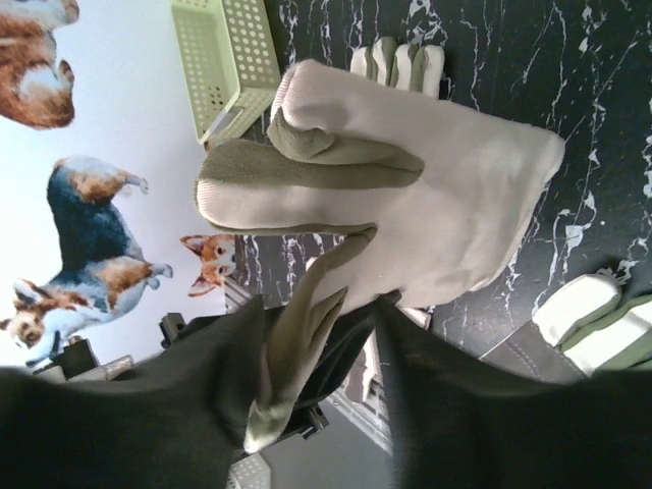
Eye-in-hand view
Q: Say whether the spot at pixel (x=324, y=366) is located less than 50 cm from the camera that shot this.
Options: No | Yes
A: Yes
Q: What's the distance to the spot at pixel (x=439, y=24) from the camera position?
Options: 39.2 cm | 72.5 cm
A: 39.2 cm
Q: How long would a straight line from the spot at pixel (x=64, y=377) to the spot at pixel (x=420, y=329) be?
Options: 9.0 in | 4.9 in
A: 4.9 in
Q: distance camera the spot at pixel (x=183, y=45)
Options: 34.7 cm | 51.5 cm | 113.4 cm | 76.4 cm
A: 76.4 cm
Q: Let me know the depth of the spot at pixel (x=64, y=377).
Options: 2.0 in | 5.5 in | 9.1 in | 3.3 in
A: 5.5 in
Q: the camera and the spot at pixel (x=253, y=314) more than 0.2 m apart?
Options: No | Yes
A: No
